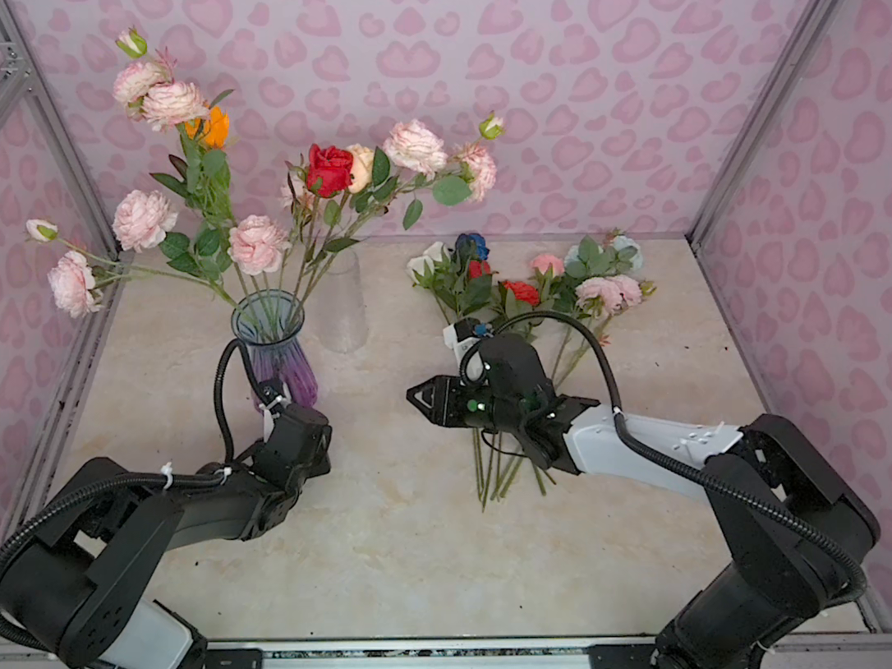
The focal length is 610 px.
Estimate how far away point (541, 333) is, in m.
1.089
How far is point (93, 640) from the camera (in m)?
0.445
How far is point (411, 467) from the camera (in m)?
0.930
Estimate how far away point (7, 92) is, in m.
0.888
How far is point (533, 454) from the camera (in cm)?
69.2
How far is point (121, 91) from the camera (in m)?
0.738
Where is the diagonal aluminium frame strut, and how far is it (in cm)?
(5, 94), 88.5 cm
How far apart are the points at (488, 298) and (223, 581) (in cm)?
62.5
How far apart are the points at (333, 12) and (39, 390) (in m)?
0.779
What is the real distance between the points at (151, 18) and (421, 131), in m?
0.502
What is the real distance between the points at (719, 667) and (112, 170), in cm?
114.9
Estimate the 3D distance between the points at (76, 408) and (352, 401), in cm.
45.9
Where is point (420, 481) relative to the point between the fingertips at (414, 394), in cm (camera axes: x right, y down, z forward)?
1.0, 13.4, 2.1
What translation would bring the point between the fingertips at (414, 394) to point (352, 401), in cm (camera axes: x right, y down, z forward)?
-9.4, 3.0, 10.7
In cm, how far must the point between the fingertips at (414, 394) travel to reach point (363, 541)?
21.6
